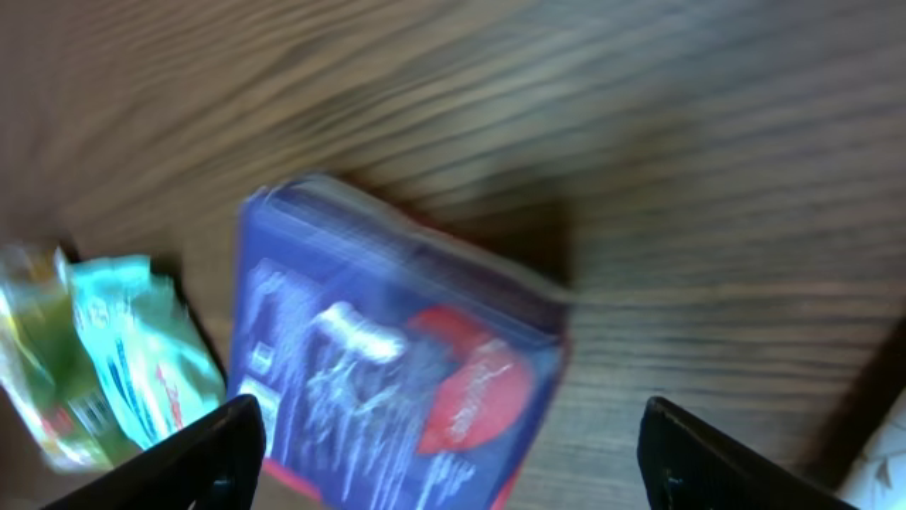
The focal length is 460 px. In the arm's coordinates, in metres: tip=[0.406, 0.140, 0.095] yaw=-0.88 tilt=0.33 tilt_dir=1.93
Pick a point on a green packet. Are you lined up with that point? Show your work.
Green packet: pixel (159, 374)
Going straight down, the gripper lands at: (498, 321)
Gap right in the image ≈ -0.189 m
Gap up in the image ≈ -0.077 m
Image right, in the arm's axes = (cos(yaw), sin(yaw)) = (cos(-0.88), sin(-0.88)) = (0.637, -0.771)
Image up, in the arm's axes = (-sin(yaw), cos(yaw)) = (0.771, 0.637)
Move = gap right * image right + gap up * image up = -0.189 * (0.637, -0.771) + (-0.077) * (0.771, 0.637) = (-0.180, 0.097) m
Target = tip + move = (0.406, 0.140) + (-0.180, 0.097) = (0.226, 0.237) m
Distance to move = sqrt((-0.180)^2 + 0.097^2) = 0.204 m
Lined up (within 0.02 m)? 0.204 >= 0.02, so no
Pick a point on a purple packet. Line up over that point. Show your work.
Purple packet: pixel (398, 359)
Going straight down, the gripper lands at: (498, 321)
Gap right in the image ≈ -0.032 m
Gap up in the image ≈ -0.017 m
Image right, in the arm's axes = (cos(yaw), sin(yaw)) = (cos(-0.88), sin(-0.88)) = (0.637, -0.771)
Image up, in the arm's axes = (-sin(yaw), cos(yaw)) = (0.771, 0.637)
Move = gap right * image right + gap up * image up = -0.032 * (0.637, -0.771) + (-0.017) * (0.771, 0.637) = (-0.033, 0.014) m
Target = tip + move = (0.406, 0.140) + (-0.033, 0.014) = (0.373, 0.154) m
Distance to move = sqrt((-0.033)^2 + 0.014^2) = 0.036 m
Lined up before the move (within 0.02 m)? 0.036 >= 0.02, so no
